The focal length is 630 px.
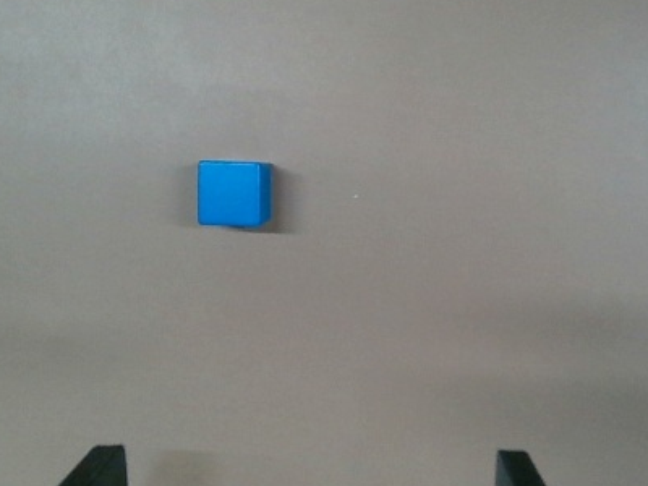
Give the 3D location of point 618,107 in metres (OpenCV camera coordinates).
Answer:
(0.243, -0.112, 0.503)

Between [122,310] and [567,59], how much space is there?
435 millimetres

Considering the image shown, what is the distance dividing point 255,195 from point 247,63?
0.385 feet

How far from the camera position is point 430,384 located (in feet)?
1.796

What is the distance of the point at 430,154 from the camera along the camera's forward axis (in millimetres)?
521

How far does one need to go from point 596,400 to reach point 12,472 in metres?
0.533

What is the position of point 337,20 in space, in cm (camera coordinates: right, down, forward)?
(1.2, -18.3, 51.3)

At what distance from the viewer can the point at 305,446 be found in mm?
564

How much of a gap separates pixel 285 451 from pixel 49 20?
423 mm

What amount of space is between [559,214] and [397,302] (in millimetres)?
156

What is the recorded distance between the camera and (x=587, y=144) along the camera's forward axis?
50.9cm

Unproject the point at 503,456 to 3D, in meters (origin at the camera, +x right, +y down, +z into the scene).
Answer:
(0.040, 0.047, 0.137)

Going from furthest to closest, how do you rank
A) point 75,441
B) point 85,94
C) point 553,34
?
point 75,441 > point 85,94 > point 553,34

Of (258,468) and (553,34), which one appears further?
(258,468)

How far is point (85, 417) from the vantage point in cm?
57.8

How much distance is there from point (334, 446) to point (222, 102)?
315mm

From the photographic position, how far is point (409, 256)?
0.534 meters

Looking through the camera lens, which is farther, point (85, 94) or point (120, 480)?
point (85, 94)

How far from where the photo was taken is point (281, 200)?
536mm

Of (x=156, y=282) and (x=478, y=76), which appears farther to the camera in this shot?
(x=156, y=282)

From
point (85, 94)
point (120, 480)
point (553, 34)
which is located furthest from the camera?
point (85, 94)

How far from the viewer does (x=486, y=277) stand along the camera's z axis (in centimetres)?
53.1

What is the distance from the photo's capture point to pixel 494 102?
511 millimetres
